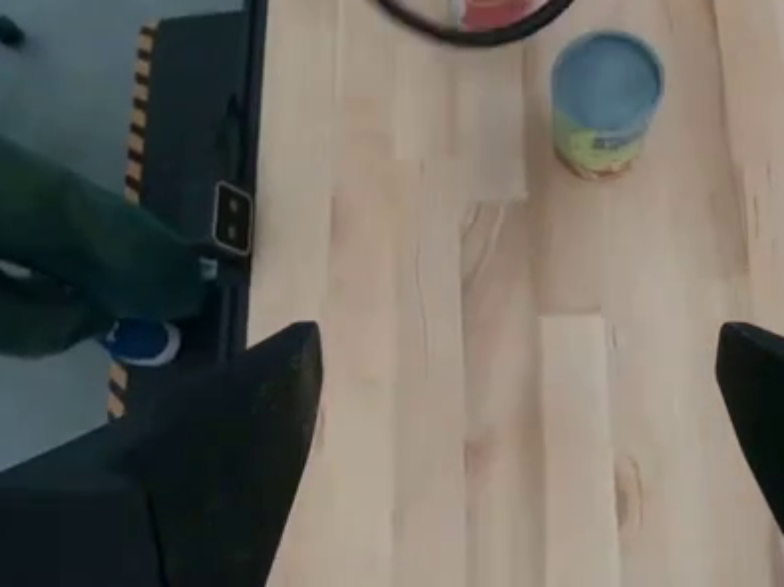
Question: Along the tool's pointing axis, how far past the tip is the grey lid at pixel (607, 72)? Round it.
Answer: Approx. 28 centimeters

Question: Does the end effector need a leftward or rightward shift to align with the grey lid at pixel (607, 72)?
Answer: Right

